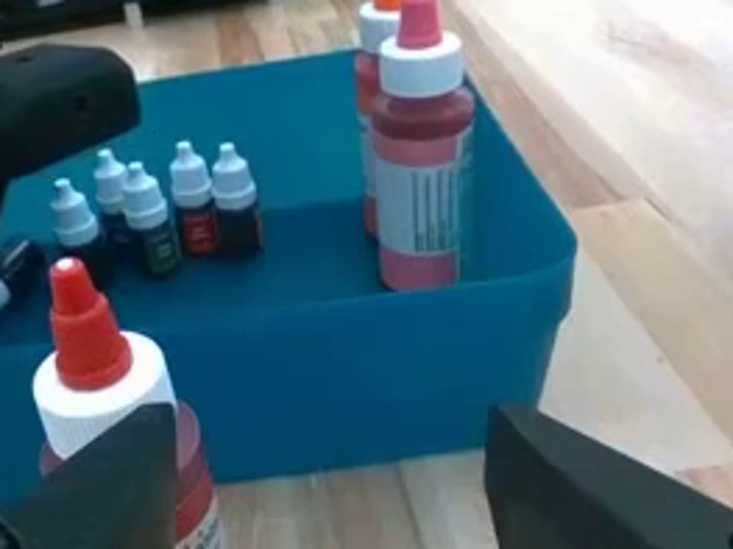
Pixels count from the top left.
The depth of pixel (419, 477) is 11 inches.
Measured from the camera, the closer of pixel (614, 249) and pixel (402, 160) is pixel (402, 160).
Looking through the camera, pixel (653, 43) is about 22 inches away.
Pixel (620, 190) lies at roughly 16 inches from the camera.
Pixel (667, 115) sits 19 inches from the camera.
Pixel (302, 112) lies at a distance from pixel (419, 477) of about 7 inches.
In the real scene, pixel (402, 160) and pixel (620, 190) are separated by 5 inches, point to point.
